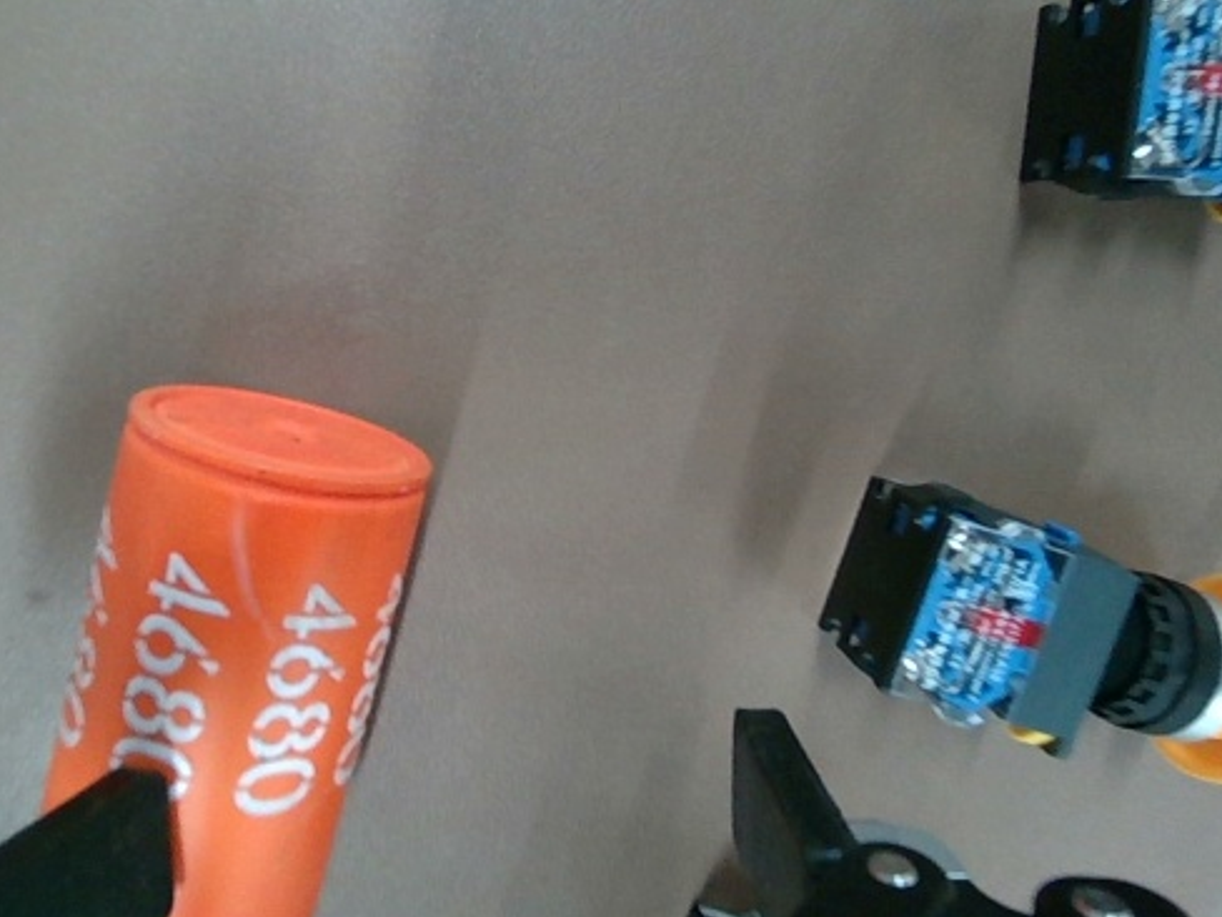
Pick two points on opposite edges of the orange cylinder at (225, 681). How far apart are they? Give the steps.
Real span ≈ 4.2 cm
Opposite edges: (78, 647), (368, 715)
Apparent span = √((368 − 78)² + (715 − 647)²) = 298 px
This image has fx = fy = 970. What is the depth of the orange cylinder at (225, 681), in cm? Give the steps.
Distance = focal length × real span / apparent span = 970 × 4.2 / 298 = 13.7 cm
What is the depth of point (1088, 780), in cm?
20.5
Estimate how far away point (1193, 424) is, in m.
0.195
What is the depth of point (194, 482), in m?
0.124
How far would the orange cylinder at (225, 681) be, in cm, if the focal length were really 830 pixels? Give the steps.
Distance = focal length × real span / apparent span = 830 × 4.2 / 298 = 11.7 cm
